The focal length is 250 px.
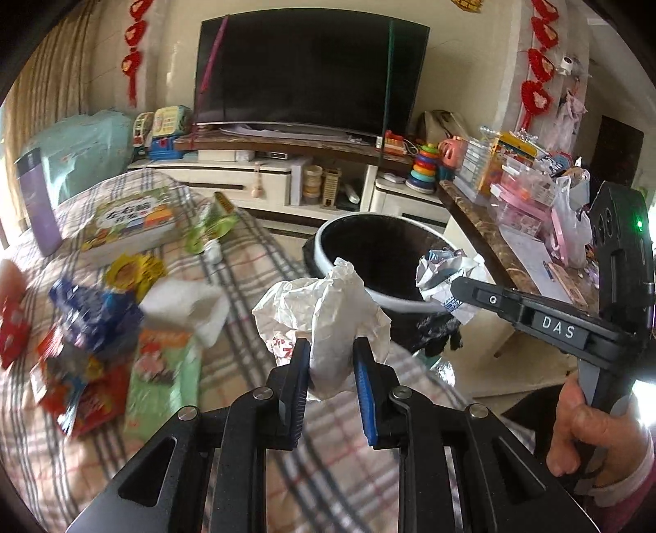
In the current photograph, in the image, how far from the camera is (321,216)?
1243 mm

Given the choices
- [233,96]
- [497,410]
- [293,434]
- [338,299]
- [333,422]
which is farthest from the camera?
[233,96]

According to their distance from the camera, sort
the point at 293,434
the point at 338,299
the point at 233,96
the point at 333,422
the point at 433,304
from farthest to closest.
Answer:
the point at 233,96
the point at 433,304
the point at 333,422
the point at 338,299
the point at 293,434

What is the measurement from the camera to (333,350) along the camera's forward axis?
0.107 m

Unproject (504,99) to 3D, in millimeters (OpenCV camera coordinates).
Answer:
(1042, -1104, 946)

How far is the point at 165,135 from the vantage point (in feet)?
3.520

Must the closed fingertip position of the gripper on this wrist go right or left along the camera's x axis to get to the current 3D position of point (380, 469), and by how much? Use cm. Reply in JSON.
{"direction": "right", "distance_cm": 3.4}

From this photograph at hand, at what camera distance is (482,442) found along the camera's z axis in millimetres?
50

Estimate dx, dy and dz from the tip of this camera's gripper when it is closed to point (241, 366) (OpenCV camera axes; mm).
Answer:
(-72, 33, 55)

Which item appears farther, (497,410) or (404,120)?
(404,120)

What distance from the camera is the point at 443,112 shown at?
110.5 centimetres

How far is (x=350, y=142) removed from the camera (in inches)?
45.15

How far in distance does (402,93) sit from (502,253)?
95.4cm

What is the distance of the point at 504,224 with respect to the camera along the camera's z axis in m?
0.600

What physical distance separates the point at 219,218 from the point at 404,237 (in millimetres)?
288

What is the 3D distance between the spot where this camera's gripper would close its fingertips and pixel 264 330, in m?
0.039

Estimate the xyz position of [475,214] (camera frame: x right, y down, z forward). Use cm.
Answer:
(43.3, -20.3, 65.1)

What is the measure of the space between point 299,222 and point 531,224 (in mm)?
1059

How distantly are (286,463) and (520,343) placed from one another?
0.902m

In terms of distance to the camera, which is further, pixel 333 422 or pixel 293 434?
pixel 333 422

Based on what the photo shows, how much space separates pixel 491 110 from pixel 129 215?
5.905 ft

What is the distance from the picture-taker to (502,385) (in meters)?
0.619

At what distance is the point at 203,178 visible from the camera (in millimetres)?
1144

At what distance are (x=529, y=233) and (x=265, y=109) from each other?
1332 millimetres

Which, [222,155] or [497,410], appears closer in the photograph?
[497,410]

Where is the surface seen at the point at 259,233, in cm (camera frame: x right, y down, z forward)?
(-9.5, -6.3, 32.1)

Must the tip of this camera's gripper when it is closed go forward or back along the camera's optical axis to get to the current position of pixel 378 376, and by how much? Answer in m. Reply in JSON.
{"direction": "back", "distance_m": 0.042}
